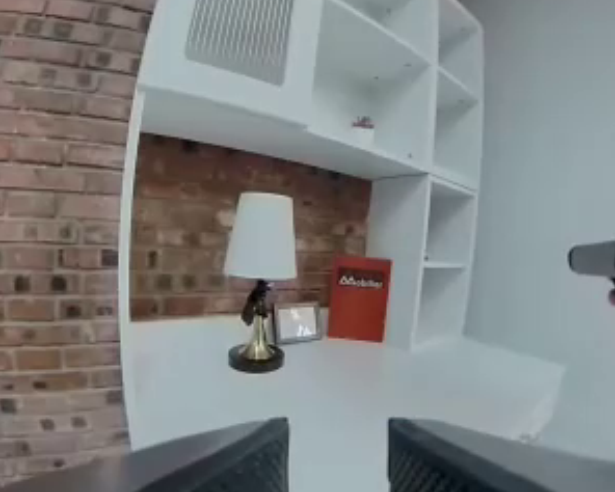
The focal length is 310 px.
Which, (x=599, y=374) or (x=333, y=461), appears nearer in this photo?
(x=333, y=461)

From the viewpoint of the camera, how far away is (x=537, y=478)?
2.03 inches

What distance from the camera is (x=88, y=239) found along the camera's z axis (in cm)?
68.0

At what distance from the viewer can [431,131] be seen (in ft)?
2.690

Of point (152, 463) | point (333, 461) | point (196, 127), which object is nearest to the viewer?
point (152, 463)

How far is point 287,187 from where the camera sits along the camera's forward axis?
3.090ft

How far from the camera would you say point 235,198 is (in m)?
0.861

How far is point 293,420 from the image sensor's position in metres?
0.482

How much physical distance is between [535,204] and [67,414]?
1727mm

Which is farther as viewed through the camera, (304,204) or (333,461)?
(304,204)

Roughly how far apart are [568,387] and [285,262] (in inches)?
47.55

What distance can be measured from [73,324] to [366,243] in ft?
2.834

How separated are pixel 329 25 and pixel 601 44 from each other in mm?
1166

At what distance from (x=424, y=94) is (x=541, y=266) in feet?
2.751

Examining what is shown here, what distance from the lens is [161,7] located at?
1.392 ft

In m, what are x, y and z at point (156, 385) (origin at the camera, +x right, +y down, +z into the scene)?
(-0.295, 0.263, 0.551)

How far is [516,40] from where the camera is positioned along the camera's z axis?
3.753 ft

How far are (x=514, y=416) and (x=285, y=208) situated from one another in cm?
63.7

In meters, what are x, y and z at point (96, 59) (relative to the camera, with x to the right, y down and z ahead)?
(-0.516, -0.453, 0.641)

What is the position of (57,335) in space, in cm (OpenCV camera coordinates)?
(-60.8, 20.4, 64.6)

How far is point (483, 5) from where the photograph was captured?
127.0cm

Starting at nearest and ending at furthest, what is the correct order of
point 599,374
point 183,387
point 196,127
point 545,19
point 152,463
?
point 152,463
point 183,387
point 196,127
point 599,374
point 545,19

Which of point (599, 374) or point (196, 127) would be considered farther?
point (599, 374)
